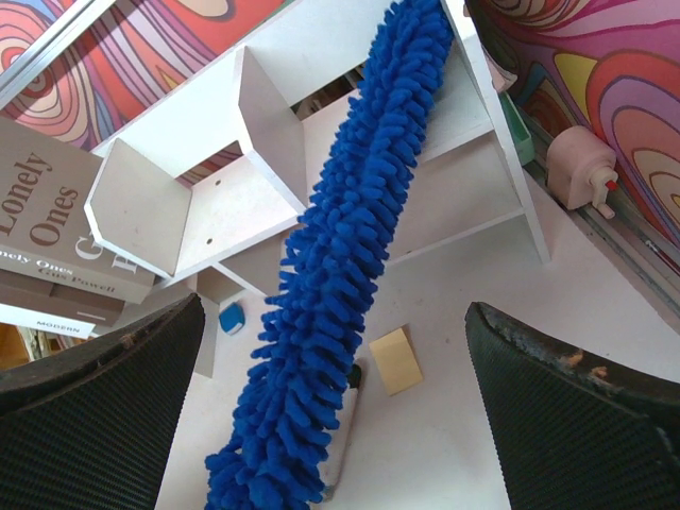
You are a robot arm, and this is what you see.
- the yellow note at pixel 397,366 depth (from camera): 54.8cm
- TCP lateral offset to the yellow note at pixel 397,366: right by 7.7cm
